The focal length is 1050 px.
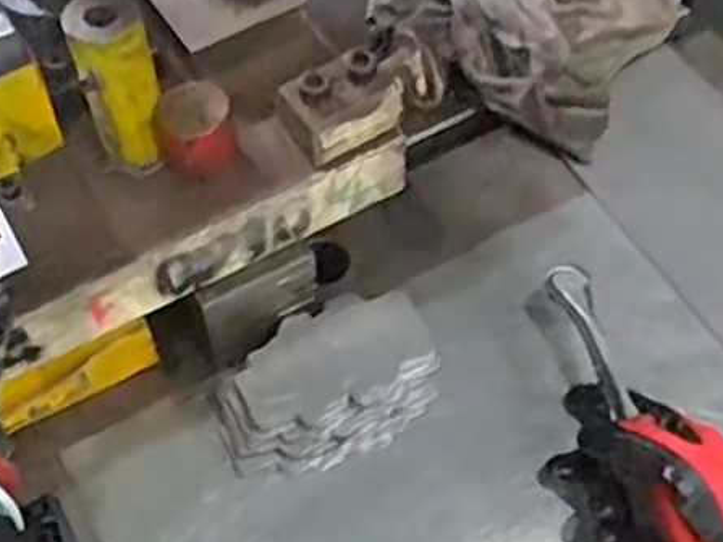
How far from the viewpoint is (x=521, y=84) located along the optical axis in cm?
76.9

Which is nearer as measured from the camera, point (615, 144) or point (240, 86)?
point (240, 86)

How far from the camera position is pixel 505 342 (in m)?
0.691

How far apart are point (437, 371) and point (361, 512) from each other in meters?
0.098

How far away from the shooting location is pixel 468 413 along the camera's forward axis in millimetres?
663

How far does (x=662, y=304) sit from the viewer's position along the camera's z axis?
700 millimetres

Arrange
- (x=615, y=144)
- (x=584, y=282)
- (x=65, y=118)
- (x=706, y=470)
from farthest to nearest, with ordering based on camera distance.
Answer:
1. (x=615, y=144)
2. (x=584, y=282)
3. (x=65, y=118)
4. (x=706, y=470)

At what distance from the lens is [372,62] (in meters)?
0.592

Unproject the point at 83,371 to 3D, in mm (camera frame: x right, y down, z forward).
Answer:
(-172, 62, 638)

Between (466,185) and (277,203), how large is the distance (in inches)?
8.92

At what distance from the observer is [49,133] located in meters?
0.599

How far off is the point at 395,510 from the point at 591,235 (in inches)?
9.62

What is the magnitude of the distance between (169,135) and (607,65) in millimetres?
377

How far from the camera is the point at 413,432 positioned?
65.4 cm

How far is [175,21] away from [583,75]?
0.309m

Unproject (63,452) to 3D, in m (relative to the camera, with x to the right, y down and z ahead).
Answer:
(-0.185, 0.113, 0.639)

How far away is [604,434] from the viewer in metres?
0.587

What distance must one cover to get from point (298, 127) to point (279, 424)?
0.175 meters

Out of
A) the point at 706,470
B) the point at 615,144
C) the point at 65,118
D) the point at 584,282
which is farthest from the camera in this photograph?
the point at 615,144

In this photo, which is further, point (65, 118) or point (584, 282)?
point (584, 282)

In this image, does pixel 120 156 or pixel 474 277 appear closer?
pixel 120 156

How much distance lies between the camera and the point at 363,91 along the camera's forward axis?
1.914ft

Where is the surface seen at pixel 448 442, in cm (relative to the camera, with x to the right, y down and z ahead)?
(5.4, 10.8, 65.1)
